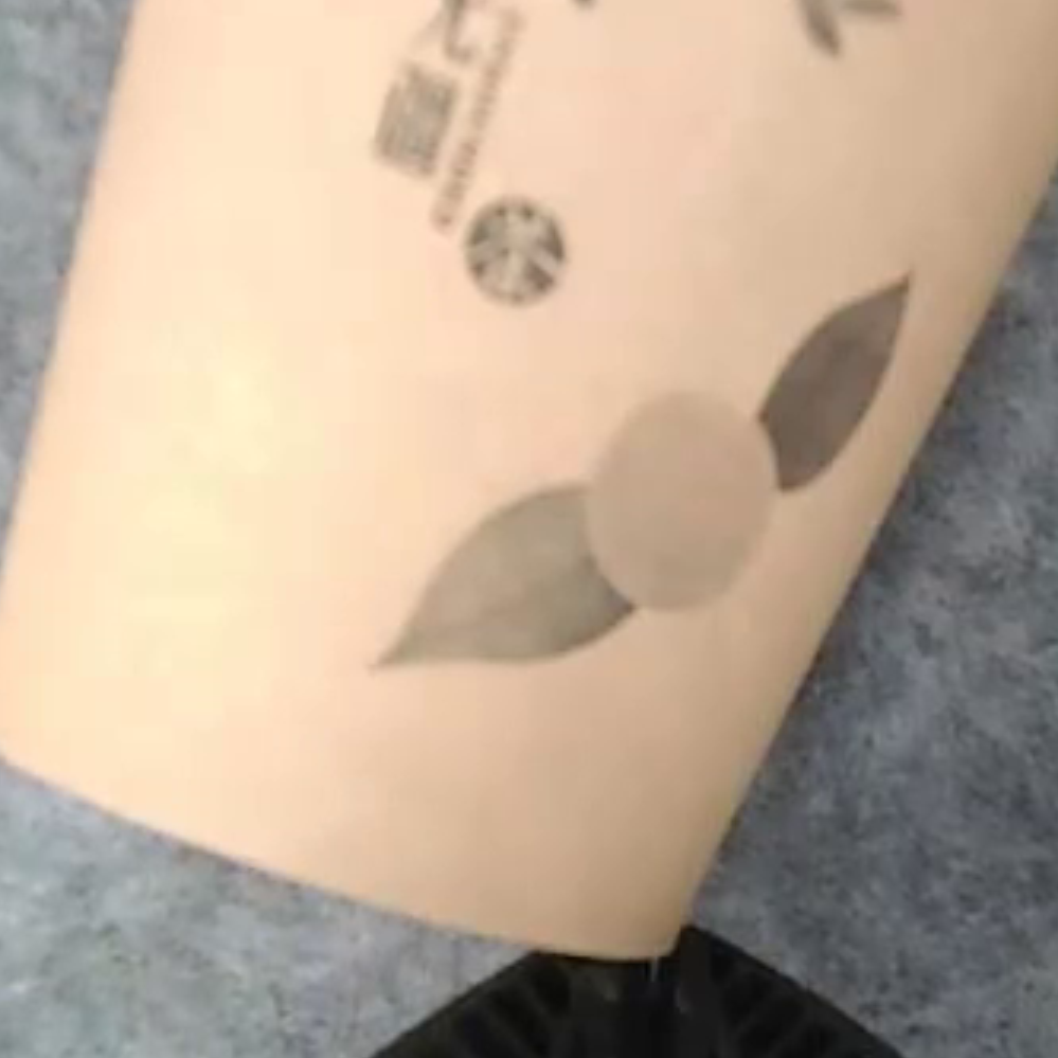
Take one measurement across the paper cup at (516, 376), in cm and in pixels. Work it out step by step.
True span ≈ 5.5 cm
Opposite edges: (76, 270), (900, 470)
Span in the image = √((900 - 76)² + (470 - 270)²) = 848 px
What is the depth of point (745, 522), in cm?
9.2
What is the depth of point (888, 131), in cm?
8.6
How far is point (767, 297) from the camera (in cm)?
8.7
